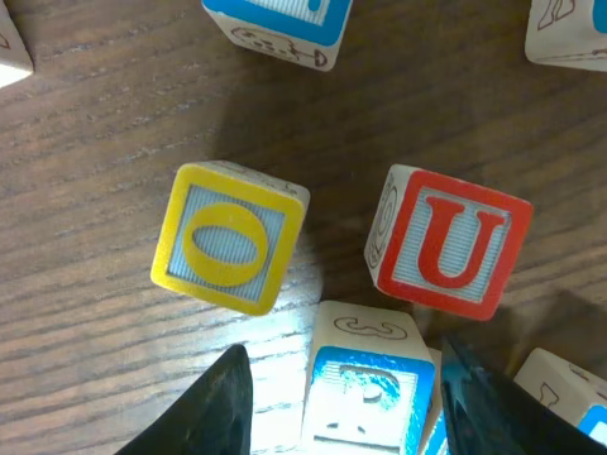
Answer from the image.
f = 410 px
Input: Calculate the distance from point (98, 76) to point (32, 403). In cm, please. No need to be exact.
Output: Around 11 cm.
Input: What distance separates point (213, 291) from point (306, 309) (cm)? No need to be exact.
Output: I'd say 4 cm.
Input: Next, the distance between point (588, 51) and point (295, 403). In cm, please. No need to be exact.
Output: Roughly 13 cm in a straight line.
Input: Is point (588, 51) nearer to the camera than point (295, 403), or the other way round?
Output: Point (588, 51) is nearer the lens.
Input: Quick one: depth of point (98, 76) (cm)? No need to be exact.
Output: Close to 12 cm.
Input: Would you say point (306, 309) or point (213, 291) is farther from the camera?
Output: Point (306, 309) is the more distant one.
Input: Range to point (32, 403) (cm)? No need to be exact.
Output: I'd say 14 cm.
